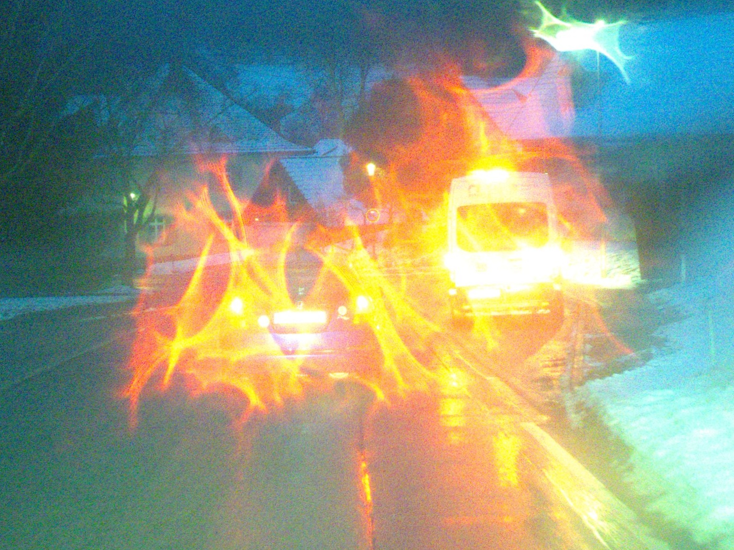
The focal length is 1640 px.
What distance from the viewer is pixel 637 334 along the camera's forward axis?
2329cm

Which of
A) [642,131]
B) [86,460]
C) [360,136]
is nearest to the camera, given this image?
[86,460]

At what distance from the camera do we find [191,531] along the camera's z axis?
9.02m

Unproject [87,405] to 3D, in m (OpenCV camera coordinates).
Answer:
(-2.95, 1.36, 17.27)

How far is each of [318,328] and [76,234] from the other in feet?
122

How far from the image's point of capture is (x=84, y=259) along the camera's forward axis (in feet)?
171

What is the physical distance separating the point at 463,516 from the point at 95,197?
1757 inches

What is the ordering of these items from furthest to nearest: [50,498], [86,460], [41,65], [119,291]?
[119,291]
[41,65]
[86,460]
[50,498]

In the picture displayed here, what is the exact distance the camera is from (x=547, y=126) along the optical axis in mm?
73000

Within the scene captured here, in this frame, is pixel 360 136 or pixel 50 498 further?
pixel 360 136

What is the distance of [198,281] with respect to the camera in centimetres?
1641

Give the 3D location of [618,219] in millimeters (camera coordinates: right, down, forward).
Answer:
(10492, -2305, 68446)

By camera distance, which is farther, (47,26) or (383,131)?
(383,131)

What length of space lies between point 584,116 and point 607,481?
6197 cm

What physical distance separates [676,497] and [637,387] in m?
6.58

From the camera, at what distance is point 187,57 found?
43544 millimetres

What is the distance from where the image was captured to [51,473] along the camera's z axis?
39.1 feet

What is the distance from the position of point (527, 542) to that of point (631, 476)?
2.31 meters

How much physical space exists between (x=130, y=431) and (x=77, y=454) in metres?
1.36

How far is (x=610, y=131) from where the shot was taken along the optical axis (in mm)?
69583

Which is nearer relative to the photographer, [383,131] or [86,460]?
[86,460]

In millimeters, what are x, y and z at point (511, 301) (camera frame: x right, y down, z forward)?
(2471, 464, 28120)

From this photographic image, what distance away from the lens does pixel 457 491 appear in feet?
33.7
